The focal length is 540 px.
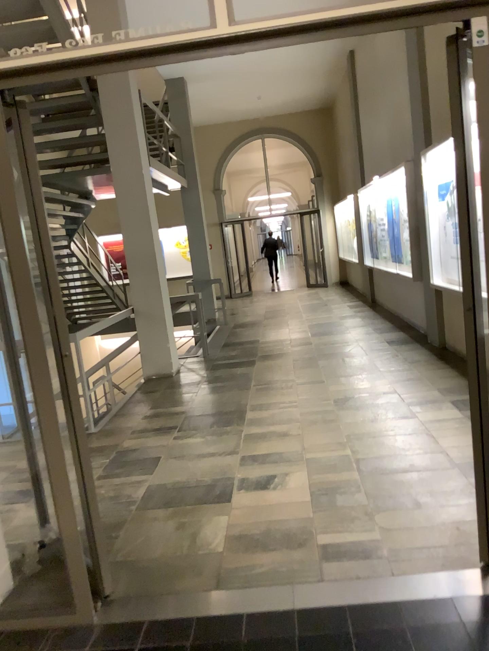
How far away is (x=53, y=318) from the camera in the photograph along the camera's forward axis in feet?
7.03

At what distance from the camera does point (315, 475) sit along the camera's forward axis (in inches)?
131

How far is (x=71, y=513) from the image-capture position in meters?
2.17

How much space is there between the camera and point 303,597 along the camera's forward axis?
2201 millimetres

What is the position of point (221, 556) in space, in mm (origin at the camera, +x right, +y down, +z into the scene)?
(-114, 1113, 2574)

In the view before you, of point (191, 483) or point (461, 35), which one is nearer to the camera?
point (461, 35)

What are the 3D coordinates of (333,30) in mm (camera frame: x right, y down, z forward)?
(289, -964, 1775)

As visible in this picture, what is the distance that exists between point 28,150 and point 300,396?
348 centimetres

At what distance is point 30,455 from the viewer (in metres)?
2.35

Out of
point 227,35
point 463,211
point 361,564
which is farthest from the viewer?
point 361,564

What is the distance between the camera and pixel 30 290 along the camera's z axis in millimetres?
2055

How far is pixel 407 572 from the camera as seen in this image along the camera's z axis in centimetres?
229

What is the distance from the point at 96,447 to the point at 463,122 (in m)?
3.55

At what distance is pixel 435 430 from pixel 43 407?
9.26 feet

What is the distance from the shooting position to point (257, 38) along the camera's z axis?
71.7 inches

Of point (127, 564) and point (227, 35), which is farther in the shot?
point (127, 564)

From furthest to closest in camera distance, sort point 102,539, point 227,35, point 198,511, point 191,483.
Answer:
point 191,483, point 198,511, point 102,539, point 227,35

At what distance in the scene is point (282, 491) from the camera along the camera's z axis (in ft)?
10.4

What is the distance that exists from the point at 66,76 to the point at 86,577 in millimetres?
1979

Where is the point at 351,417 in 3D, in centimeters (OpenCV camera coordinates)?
(84, 74, 430)

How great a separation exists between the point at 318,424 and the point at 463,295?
2297 mm

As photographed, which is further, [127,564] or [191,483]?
[191,483]

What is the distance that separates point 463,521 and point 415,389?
89.8 inches
